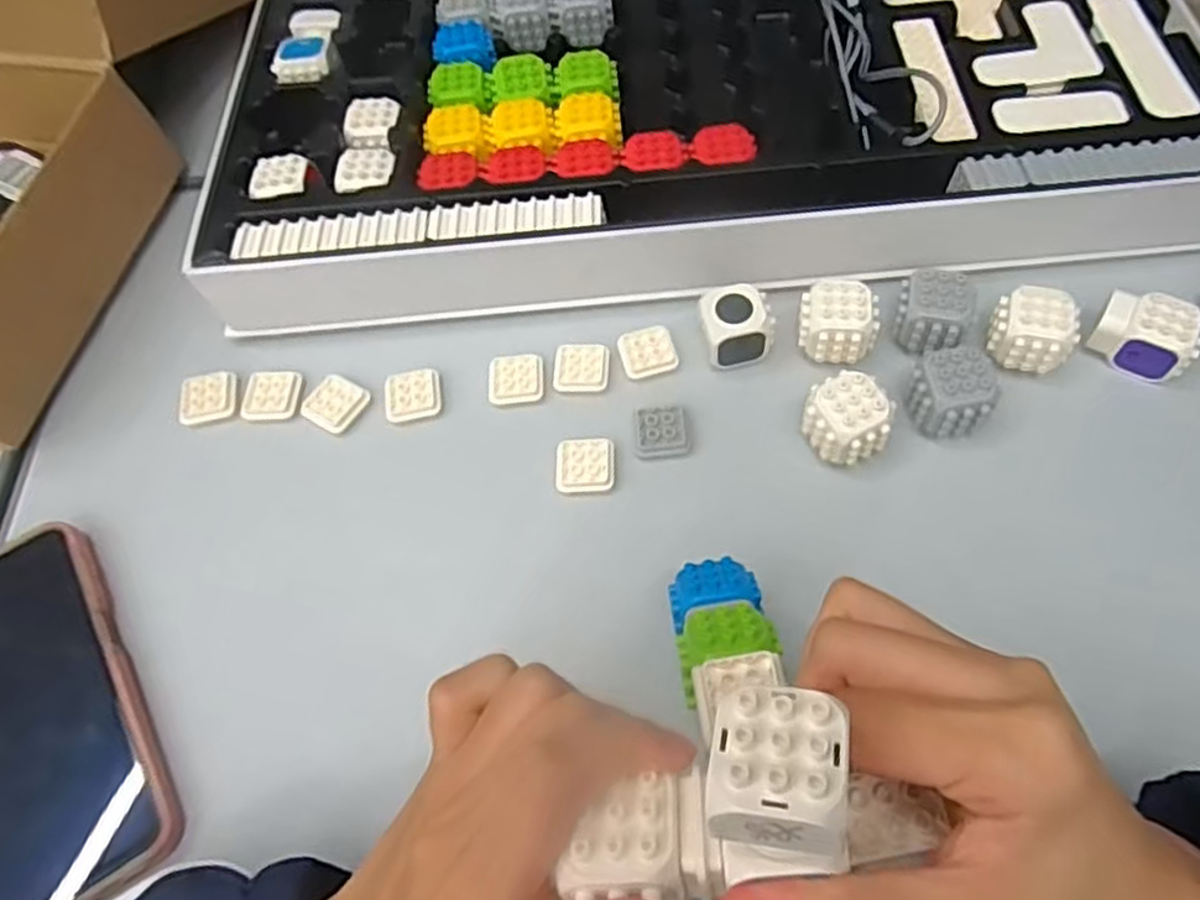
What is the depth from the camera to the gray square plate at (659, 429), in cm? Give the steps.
Edge pixels: (634, 434), (691, 434)
Real size across the line of sight ≈ 2.8 cm
Size in the image = 691 − 634 = 57 px
Focal length ≈ 790 px
Depth = focal length × real size / size in the image = 790 × 2.8 / 57 = 38.8 cm
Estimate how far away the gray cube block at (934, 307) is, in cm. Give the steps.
Edge pixels: (934, 269), (934, 351)
Real size across the line of sight ≈ 4.1 cm
Size in the image = 351 − 269 = 82 px
Depth = focal length × real size / size in the image = 790 × 4.1 / 82 = 39.5 cm
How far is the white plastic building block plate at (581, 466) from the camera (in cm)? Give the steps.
Edge pixels: (555, 466), (615, 466)
Real size across the line of sight ≈ 2.9 cm
Size in the image = 615 − 555 = 60 px
Depth = focal length × real size / size in the image = 790 × 2.9 / 60 = 38.2 cm
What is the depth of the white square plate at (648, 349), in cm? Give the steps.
Edge pixels: (620, 360), (675, 346)
Real size across the line of sight ≈ 2.9 cm
Size in the image = √((675 − 620)² + (360 − 346)²) = 57 px
Depth = focal length × real size / size in the image = 790 × 2.9 / 57 = 40.2 cm
